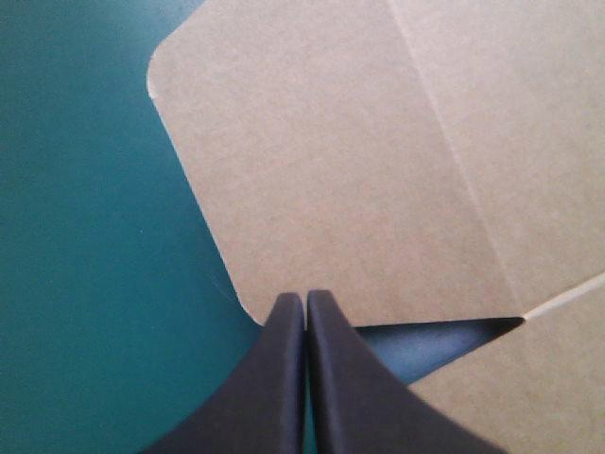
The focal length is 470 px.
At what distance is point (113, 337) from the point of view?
224 mm

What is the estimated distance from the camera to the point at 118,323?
22.5cm

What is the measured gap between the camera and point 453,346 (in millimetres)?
199

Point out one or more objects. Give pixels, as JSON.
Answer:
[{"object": "box", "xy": [332, 170]}]

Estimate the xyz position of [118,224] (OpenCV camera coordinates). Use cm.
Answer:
(-9.1, 1.1, 23.8)

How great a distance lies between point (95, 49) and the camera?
267 millimetres

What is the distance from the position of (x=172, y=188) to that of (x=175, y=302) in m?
0.057

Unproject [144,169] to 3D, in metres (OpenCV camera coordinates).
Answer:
(-0.081, -0.018, 0.244)

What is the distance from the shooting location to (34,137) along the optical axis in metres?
0.258

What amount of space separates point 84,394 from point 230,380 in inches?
6.93

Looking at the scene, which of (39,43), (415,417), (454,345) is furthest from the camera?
(39,43)

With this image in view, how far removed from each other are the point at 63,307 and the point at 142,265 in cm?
4.4

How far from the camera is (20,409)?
22.1cm

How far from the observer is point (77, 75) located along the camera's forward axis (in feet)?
0.866

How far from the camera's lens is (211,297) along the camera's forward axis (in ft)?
0.730

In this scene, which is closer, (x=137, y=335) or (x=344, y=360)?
(x=344, y=360)

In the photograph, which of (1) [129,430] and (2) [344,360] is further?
(1) [129,430]

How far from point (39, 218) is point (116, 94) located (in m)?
0.077
